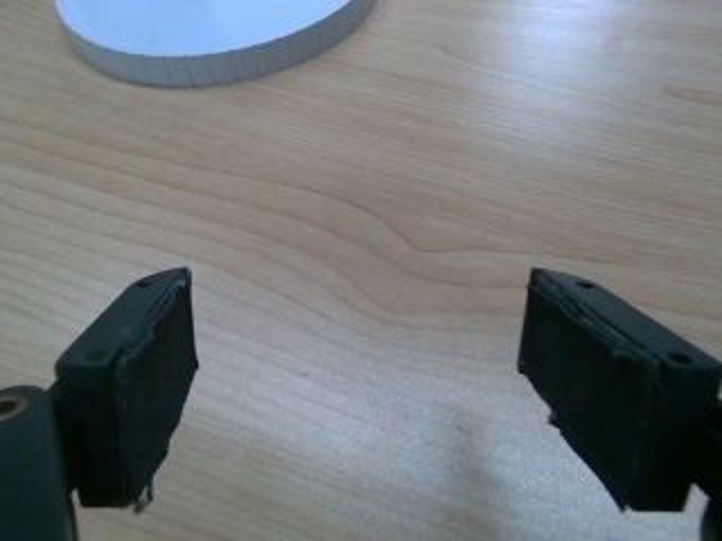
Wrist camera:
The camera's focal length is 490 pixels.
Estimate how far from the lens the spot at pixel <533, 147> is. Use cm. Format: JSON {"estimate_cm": 19.1}
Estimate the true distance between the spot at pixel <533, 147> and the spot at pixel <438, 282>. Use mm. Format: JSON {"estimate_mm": 72}
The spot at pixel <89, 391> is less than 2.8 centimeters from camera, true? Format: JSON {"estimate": false}
